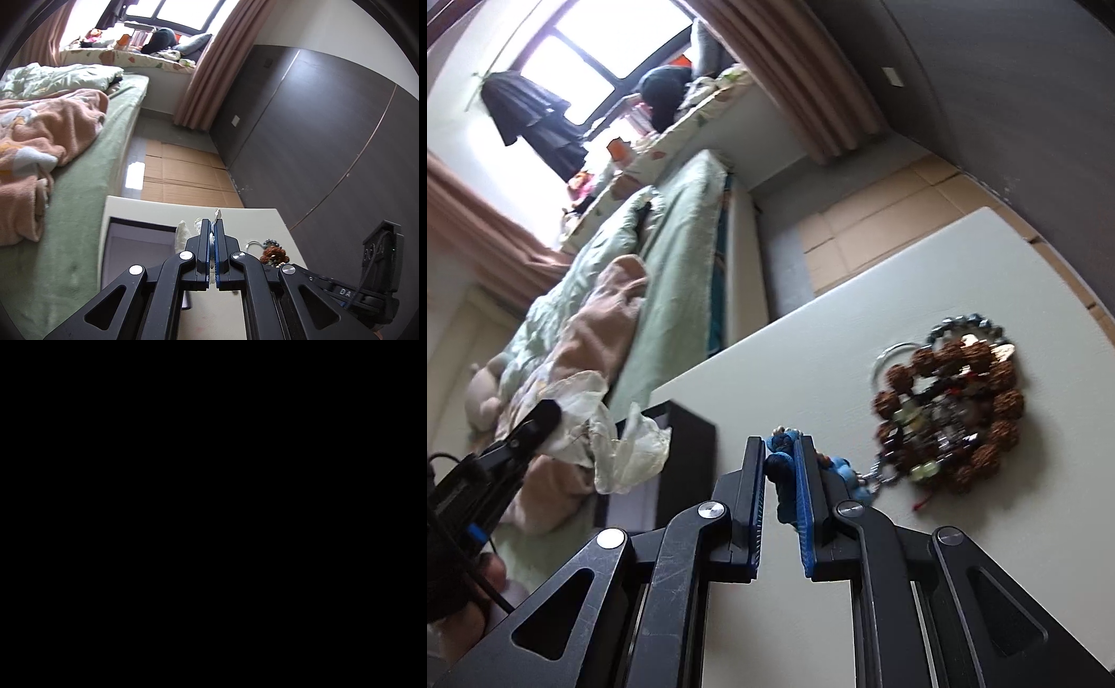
[request] Quick one: the dark box at (136, 243) or the white table at (157, 209), which is farther out from the camera? Return JSON.
[reply] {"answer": "white table"}
[request] how far is the white table at (157, 209) from point (188, 115) in real life
[cm] Return JSON.
[reply] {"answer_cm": 140.5}
[request] Tell me if the dark wardrobe at (314, 130) is beyond 100 centimeters from the camera. Return JSON.
[reply] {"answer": false}
[request] Give an estimate of the distance between the dark wardrobe at (314, 130) and the dark box at (136, 243). [cm] Return JSON.
[reply] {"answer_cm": 87.4}
[request] closest to cam between point (258, 170) and point (188, 115)? Return JSON.
[reply] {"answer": "point (258, 170)"}
